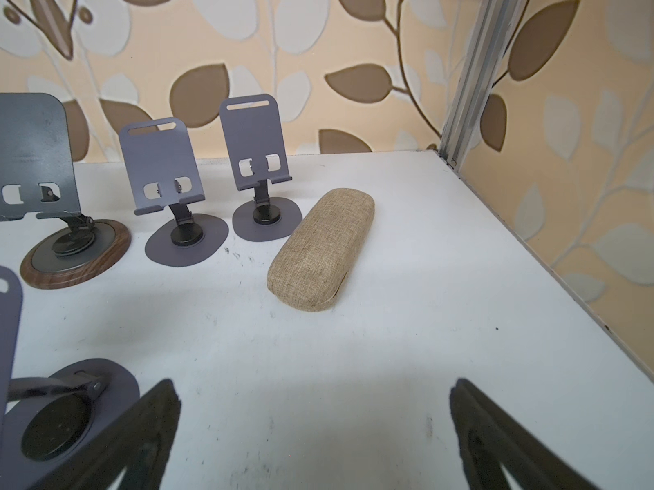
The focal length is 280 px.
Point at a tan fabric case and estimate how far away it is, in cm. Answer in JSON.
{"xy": [311, 266], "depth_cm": 22.8}
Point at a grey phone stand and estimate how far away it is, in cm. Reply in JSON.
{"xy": [267, 218], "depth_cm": 32.4}
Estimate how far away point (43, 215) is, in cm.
23.1
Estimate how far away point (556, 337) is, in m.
0.221
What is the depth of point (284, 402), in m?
0.186
